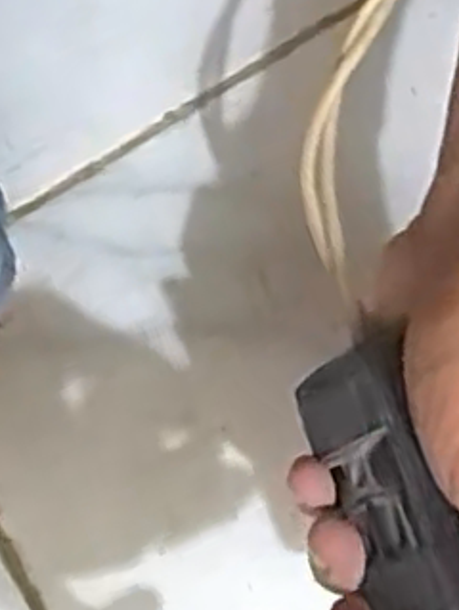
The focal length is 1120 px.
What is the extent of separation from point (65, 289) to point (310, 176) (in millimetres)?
163

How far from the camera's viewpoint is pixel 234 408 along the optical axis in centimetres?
45.6

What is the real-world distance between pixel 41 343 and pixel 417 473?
0.225 metres

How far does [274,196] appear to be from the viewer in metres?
0.469

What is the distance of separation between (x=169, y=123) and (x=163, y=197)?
0.034 m

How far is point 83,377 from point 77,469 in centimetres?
3.7

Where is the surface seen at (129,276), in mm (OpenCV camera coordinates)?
(-42, -12, 475)

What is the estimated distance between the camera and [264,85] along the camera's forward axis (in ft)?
1.585

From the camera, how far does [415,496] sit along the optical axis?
0.288 meters

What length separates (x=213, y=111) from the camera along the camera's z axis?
0.483 m

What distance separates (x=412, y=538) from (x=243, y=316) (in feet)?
0.613

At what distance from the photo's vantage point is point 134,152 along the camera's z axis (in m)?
0.485

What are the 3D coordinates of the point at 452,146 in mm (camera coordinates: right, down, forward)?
(61, -43, 302)

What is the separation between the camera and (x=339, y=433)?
305mm

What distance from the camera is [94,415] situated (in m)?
0.464

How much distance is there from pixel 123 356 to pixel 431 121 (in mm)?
164

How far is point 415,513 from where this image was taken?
0.942 feet

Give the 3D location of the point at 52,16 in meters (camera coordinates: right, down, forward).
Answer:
(-0.078, -0.129, 0.511)
